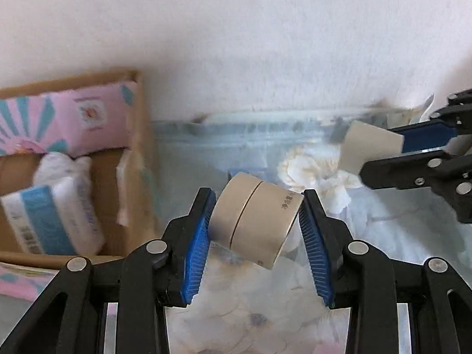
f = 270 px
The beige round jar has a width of 0.030 meters.
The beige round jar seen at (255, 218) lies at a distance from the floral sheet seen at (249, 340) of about 0.113 meters.
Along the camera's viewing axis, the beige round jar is 0.102 meters out.
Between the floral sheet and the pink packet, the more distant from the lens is the pink packet.
